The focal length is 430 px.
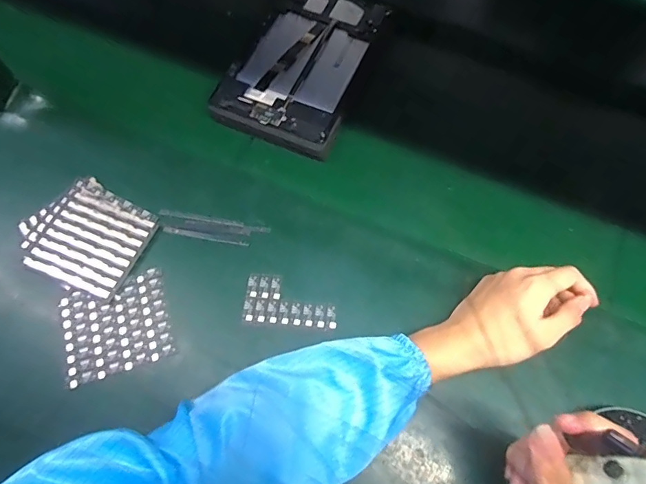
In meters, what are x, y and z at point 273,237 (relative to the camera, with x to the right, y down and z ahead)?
(-0.054, -0.005, 0.478)

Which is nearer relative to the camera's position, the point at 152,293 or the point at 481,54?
the point at 152,293

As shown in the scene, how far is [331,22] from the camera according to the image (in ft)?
1.922

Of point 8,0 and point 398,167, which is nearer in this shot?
point 398,167

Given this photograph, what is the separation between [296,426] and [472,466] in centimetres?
17.3

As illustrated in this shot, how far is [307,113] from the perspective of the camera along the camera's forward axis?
1.723 feet

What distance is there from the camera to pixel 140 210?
49.4cm

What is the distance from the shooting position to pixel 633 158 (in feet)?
1.776

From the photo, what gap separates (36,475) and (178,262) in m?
0.231

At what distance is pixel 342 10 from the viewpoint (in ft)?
1.942

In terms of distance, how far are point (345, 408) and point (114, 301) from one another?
264mm

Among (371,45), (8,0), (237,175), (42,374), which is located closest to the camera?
(42,374)

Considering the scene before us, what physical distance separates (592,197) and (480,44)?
25.8 centimetres

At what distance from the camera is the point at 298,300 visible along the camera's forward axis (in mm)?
448

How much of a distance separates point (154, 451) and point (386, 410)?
17.0cm

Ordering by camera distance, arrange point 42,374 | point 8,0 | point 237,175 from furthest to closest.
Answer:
1. point 8,0
2. point 237,175
3. point 42,374

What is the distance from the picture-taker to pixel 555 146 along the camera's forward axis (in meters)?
0.595

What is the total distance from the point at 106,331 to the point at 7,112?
0.312m

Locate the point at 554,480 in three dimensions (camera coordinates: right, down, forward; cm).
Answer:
(14.7, 15.2, 26.4)

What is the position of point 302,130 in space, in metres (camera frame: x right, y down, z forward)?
(-0.024, -0.131, 0.518)

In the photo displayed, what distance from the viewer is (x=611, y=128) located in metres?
0.560

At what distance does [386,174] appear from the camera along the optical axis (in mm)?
518

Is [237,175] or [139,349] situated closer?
[139,349]
